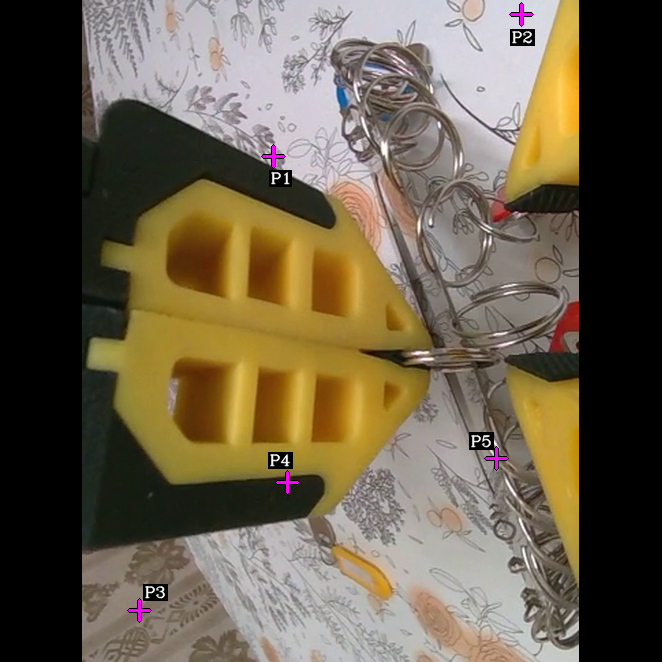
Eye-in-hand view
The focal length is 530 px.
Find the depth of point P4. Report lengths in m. Roughly 0.075 metres
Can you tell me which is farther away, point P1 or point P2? Point P1
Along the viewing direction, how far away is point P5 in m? Roughly 0.206 metres
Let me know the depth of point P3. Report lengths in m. Roughly 0.590 metres
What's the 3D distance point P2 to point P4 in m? Roughly 0.156 metres
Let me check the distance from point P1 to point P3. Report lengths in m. Roughly 0.532 metres
